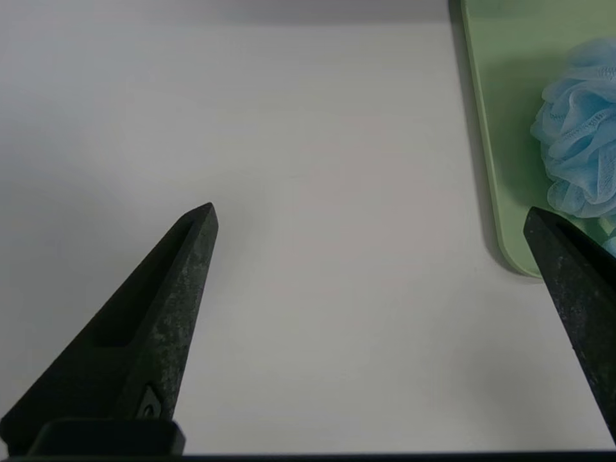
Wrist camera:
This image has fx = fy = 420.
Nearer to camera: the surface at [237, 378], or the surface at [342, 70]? surface at [237, 378]
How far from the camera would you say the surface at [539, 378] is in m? 0.293
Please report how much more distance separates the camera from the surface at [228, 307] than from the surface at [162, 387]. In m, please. 0.210
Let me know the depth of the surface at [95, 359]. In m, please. 0.074
